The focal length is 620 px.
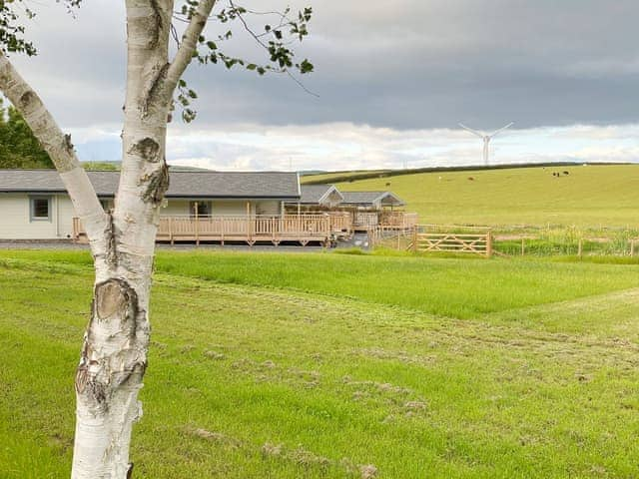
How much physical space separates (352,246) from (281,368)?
90.4 feet

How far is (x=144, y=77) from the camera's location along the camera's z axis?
9.14 feet

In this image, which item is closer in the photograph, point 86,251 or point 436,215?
point 86,251

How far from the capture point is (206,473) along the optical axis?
14.5 feet

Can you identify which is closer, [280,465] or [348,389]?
[280,465]

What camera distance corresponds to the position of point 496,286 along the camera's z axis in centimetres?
1667

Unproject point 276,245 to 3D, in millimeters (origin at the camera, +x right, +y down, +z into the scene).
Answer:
(-2365, 353, 33562)

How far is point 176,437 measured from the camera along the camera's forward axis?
5062 millimetres

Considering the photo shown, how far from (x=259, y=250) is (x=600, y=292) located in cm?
1685

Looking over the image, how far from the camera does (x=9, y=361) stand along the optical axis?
7246 mm

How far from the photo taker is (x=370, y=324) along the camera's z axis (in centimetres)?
1109

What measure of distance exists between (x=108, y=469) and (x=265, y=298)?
37.5 feet

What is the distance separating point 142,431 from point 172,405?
686 mm

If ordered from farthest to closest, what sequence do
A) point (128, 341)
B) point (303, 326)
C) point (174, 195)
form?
1. point (174, 195)
2. point (303, 326)
3. point (128, 341)

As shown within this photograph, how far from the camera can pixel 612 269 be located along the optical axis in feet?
69.9

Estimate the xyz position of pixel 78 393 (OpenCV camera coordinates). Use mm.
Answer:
(-1066, 682, 2725)

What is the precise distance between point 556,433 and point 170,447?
11.0ft

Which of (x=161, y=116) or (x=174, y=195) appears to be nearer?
(x=161, y=116)

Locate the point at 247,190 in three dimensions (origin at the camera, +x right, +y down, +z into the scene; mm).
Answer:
(-4140, -2827, 35250)

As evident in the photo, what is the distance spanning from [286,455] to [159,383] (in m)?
2.30

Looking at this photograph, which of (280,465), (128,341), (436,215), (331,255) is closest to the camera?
(128,341)

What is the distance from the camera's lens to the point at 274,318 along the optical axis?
11.4 metres

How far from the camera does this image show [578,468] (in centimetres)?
478
